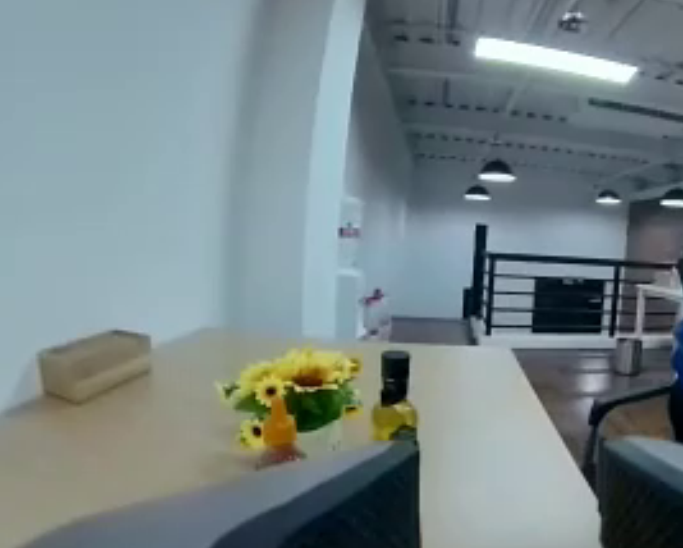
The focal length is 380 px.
the depth at point (x=651, y=126) in centimetres? Tell me briefly.
Answer: 306cm or so.
Has point (x=635, y=42) got more than 90cm of space between it and the camera? (yes/no)
Answer: Yes.
Give me the depth of point (x=663, y=326). Report lengths in centimetres. Tell me briefly.
Answer: Somewhere near 339cm.
Is the distance from the camera to point (x=441, y=1) greater than the distance to point (x=308, y=247)? (yes/no)
Answer: Yes.
